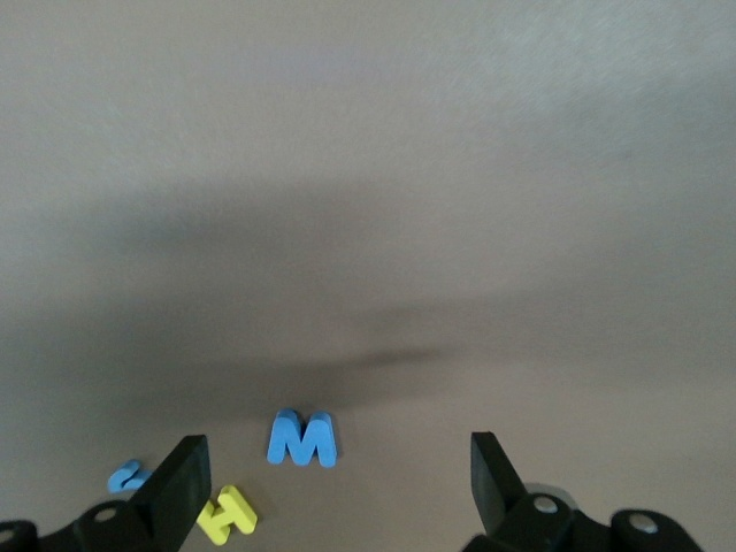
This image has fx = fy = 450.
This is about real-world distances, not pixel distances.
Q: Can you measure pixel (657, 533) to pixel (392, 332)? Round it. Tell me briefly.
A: From pixel (657, 533) to pixel (392, 332) it is 15cm.
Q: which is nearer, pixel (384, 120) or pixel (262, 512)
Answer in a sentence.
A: Looking at pixel (384, 120) and pixel (262, 512), what sits nearer the lens is pixel (384, 120).
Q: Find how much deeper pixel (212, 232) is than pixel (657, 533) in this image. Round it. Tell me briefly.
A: The extra depth of pixel (212, 232) over pixel (657, 533) is 13cm.
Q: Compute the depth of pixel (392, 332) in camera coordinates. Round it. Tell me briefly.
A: Looking through the camera, pixel (392, 332) is about 24cm away.
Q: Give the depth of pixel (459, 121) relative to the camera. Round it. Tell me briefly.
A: The depth at pixel (459, 121) is 20cm.
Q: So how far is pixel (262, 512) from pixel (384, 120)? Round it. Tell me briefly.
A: The 3D distance between pixel (262, 512) and pixel (384, 120) comes to 24cm.
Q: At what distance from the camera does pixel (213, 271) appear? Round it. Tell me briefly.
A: From the lens, pixel (213, 271) is about 23cm away.
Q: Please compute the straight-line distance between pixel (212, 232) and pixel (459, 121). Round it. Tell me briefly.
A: The Euclidean distance from pixel (212, 232) to pixel (459, 121) measures 13cm.
